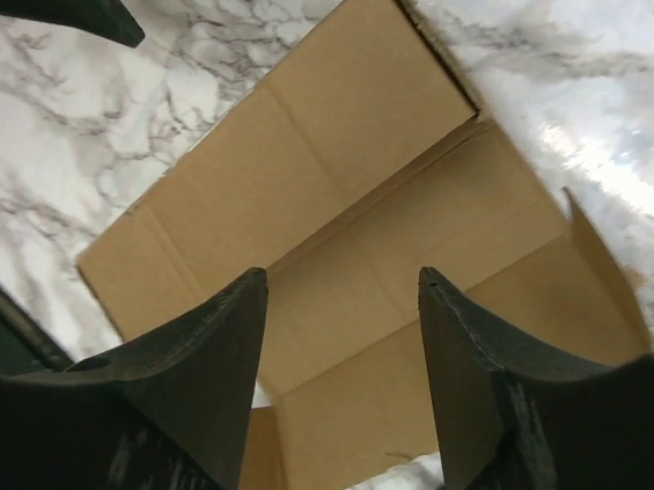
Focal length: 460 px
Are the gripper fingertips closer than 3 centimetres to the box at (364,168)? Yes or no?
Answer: no
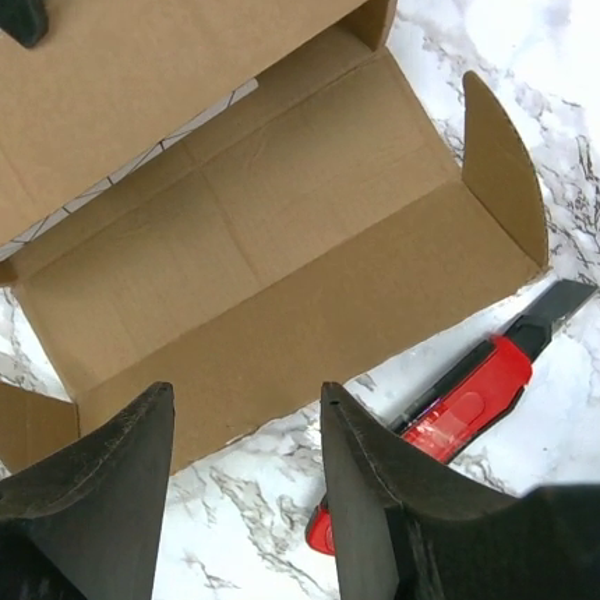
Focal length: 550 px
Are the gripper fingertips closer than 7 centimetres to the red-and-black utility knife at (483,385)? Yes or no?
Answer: no
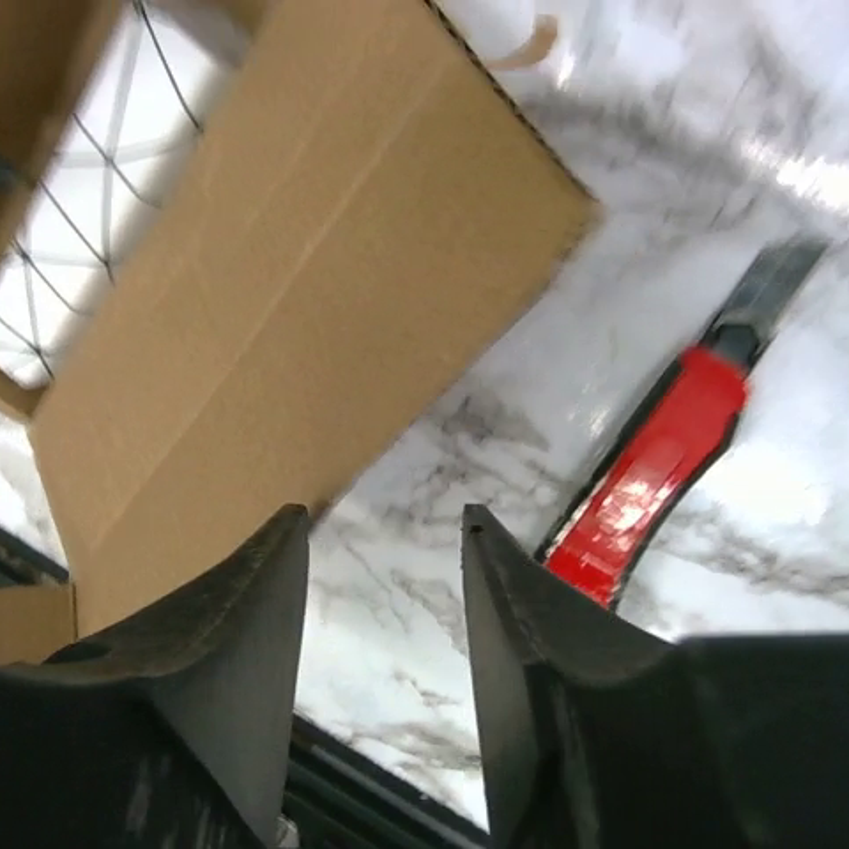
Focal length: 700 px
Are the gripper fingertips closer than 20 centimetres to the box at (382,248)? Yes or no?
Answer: yes
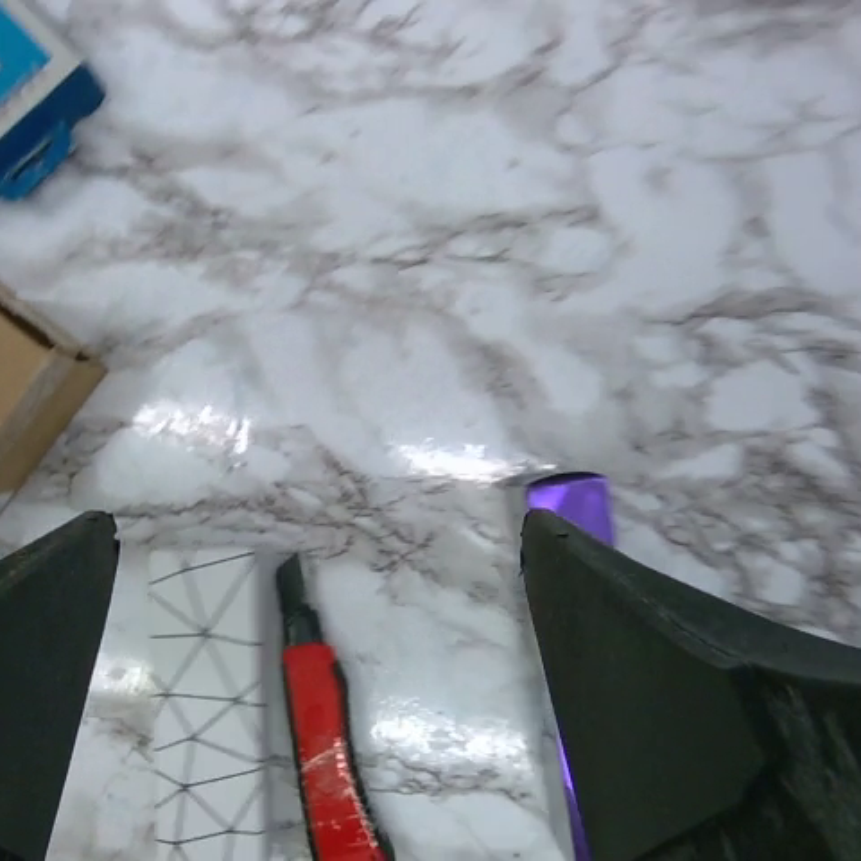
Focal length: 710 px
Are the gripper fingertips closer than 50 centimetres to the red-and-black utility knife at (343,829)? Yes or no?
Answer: yes
